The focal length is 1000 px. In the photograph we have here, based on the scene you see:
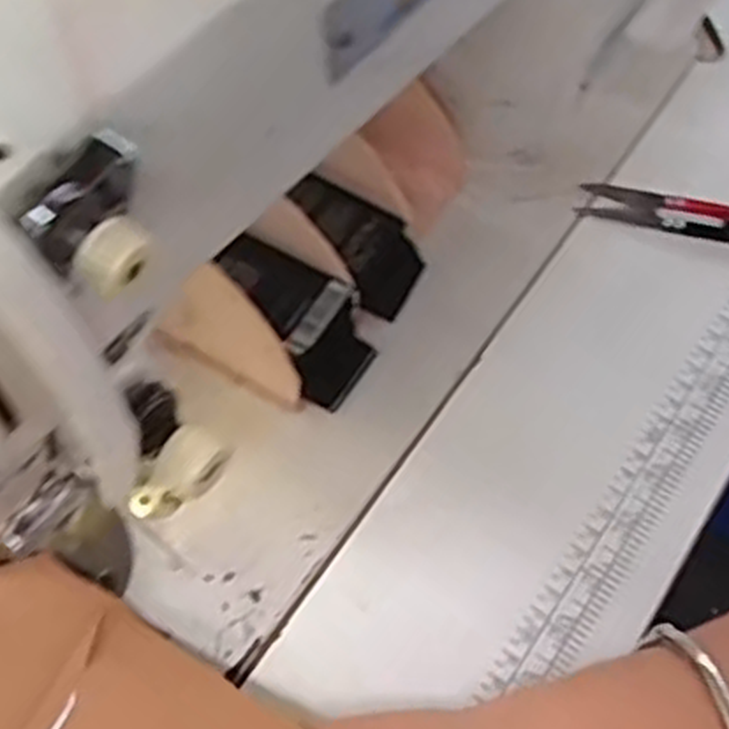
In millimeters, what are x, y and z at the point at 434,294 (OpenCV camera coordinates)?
(30, -30, 436)

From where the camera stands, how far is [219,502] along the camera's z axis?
15.28 inches

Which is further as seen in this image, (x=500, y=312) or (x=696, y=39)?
(x=696, y=39)

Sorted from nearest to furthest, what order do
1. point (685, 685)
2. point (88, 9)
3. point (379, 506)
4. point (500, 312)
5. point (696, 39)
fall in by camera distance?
1. point (88, 9)
2. point (685, 685)
3. point (379, 506)
4. point (500, 312)
5. point (696, 39)

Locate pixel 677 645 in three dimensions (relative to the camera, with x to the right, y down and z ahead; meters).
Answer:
(0.104, 0.094, 0.334)

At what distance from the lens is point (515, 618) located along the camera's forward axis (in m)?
0.37

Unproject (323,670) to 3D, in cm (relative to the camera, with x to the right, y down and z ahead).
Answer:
(-1.5, 11.0, 36.1)

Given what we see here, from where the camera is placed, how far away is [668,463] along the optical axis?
0.41 meters

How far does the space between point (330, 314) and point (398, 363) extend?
0.04 metres

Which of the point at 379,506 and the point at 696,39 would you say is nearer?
the point at 379,506

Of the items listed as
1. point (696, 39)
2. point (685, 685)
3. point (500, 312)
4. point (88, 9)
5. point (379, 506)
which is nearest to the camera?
point (88, 9)

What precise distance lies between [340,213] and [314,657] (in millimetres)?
188

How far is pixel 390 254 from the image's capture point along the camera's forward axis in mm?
431

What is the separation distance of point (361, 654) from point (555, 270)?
0.615ft

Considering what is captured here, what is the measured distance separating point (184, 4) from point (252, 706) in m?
0.22

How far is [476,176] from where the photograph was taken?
469 mm

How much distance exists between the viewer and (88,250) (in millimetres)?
188

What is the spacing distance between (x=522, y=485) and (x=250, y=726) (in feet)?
0.47

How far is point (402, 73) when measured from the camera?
0.28 m

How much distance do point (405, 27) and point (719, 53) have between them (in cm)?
29.9

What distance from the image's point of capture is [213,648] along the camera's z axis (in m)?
0.36

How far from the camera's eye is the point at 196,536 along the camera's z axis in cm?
38.3

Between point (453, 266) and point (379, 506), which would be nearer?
point (379, 506)
